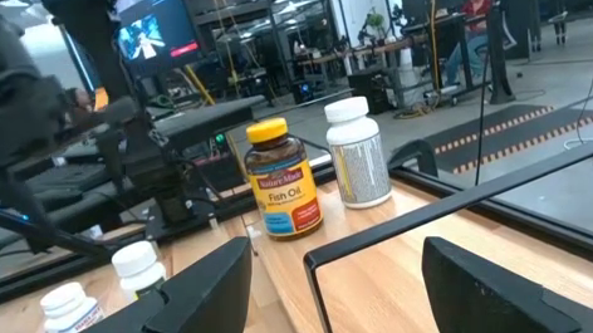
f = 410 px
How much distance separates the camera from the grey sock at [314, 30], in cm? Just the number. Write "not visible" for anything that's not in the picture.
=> not visible
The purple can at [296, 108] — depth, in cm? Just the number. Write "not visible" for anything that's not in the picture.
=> not visible
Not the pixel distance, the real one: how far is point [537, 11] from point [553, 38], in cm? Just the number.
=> 55.8
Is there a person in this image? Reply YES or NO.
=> YES
